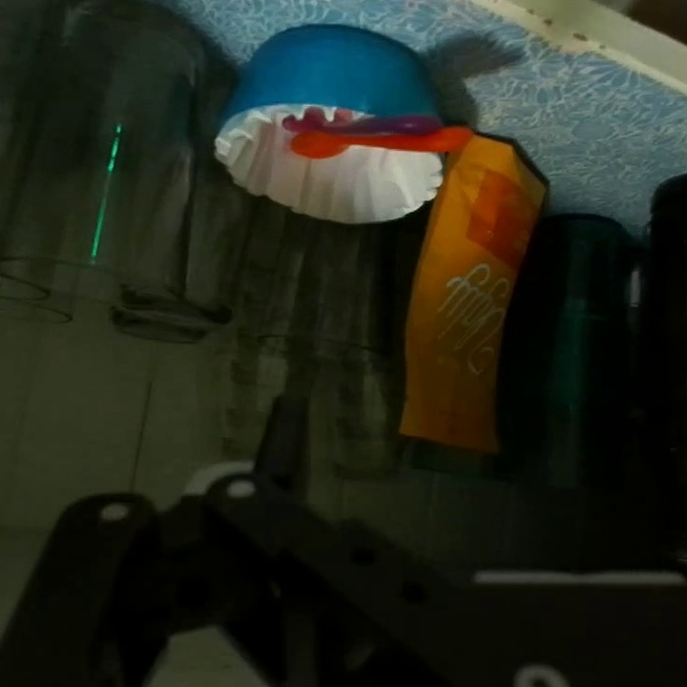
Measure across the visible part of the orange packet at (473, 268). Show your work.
Physical size ~ 17.7 cm
Edges: (441, 443), (497, 141)
Size in pixels = sqrt((497 - 441)**2 + (443 - 141)**2) = 307 px
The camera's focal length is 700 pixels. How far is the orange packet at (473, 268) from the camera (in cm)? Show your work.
Depth = focal length * physical size / size in pixels = 700 * 17.7 / 307 = 40.4 cm
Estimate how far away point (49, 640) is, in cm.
8.2
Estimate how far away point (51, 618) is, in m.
0.086
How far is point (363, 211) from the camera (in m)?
0.404
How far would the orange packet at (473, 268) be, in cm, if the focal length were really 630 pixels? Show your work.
Depth = focal length * physical size / size in pixels = 630 * 17.7 / 307 = 36.3 cm
